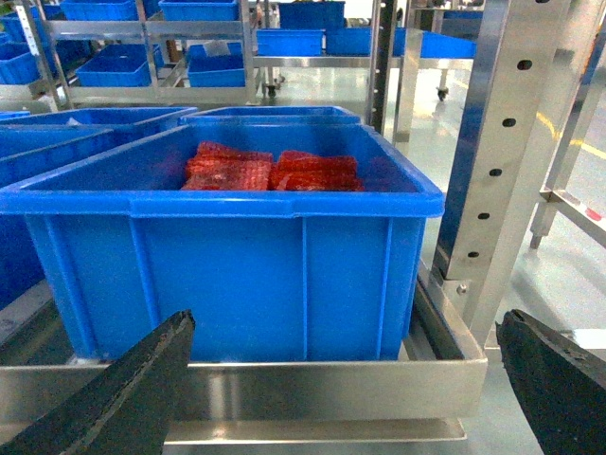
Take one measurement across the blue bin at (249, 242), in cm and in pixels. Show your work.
Real size ≈ 31.0 cm
Opposite edges: (35, 242), (420, 242)
Apparent size = 420 - 35 = 385 px
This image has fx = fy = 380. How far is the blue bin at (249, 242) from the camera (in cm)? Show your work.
Depth = focal length · real size / apparent size = 380 · 31.0 / 385 = 30.6 cm
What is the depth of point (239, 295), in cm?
31.8
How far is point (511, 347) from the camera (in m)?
0.097
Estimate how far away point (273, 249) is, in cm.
29.9
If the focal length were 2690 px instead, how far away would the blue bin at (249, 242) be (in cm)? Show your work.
Depth = focal length · real size / apparent size = 2690 · 31.0 / 385 = 216.6 cm
